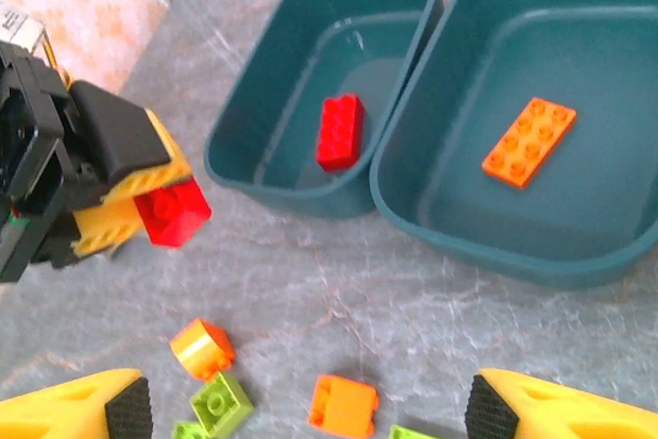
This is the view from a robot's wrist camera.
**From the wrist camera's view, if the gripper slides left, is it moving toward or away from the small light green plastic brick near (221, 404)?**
Toward

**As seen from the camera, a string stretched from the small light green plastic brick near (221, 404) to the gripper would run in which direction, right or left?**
Right

